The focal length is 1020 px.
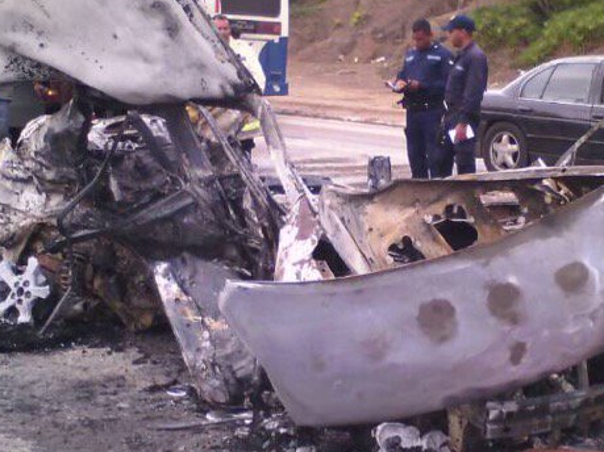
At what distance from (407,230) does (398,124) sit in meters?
14.1

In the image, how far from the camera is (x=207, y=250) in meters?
4.84

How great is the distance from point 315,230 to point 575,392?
119 centimetres

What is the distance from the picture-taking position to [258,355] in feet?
11.2

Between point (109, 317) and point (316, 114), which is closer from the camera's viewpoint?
point (109, 317)

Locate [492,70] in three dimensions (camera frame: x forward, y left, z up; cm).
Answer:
(2531, -479, 391)

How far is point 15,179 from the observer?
228 inches

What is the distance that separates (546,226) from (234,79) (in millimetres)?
1757

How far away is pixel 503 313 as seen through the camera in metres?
3.16

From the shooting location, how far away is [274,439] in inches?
158

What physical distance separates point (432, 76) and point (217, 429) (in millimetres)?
5297

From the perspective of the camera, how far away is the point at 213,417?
14.3 ft

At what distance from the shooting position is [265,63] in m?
18.1

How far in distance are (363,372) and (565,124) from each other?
804 cm

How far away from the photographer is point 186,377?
4.90 m

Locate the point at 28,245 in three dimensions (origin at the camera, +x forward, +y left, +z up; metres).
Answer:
(5.83, 1.55, -0.11)

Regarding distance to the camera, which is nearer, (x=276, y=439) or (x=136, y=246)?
(x=276, y=439)

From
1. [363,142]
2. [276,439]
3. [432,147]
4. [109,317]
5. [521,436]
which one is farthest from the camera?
[363,142]

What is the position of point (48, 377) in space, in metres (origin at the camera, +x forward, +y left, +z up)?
(4.95, 1.22, -0.73)

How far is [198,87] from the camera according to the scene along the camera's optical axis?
437cm

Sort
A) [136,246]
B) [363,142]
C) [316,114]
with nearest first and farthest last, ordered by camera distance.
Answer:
[136,246] < [363,142] < [316,114]

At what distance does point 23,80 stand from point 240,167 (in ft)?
3.64
